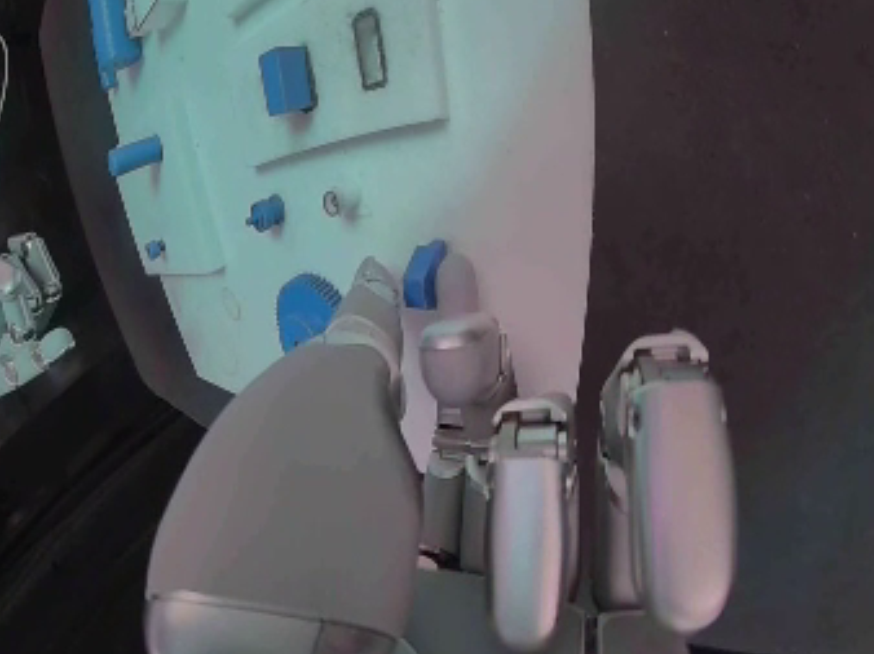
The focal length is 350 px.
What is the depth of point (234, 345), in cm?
29.2
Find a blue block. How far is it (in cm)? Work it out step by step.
Position in the image: (288, 71)
Opposite edges: (282, 47), (293, 113)
Apparent size = √((293 - 282)² + (113 - 47)²) = 67 px
True size ≈ 2.4 cm
Depth = focal length · true size / apparent size = 350 · 2.4 / 67 = 12.5 cm
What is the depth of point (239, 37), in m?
0.145
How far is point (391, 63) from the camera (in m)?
0.119
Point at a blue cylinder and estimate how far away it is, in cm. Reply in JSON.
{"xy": [146, 153], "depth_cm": 18.9}
